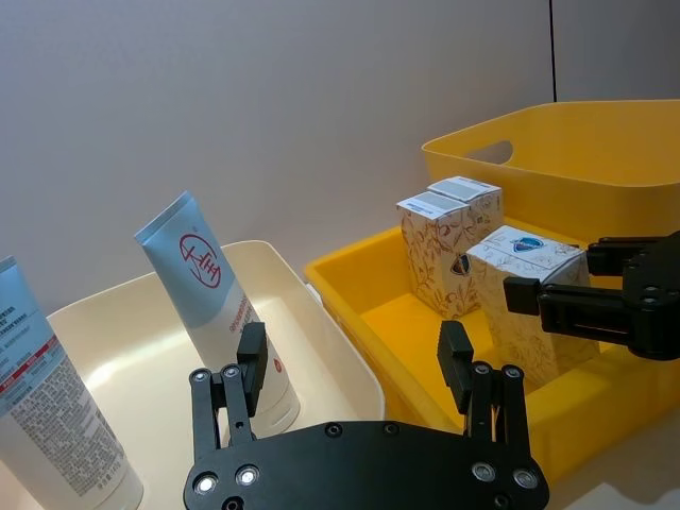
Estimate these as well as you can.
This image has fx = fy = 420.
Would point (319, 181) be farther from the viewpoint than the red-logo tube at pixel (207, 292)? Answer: Yes.
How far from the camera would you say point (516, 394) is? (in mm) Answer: 146 mm.
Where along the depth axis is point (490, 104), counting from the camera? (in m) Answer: 0.532 m.
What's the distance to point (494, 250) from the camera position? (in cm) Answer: 25.7 cm.
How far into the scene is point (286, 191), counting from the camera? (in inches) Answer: 18.7 in.
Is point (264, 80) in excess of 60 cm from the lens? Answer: No.
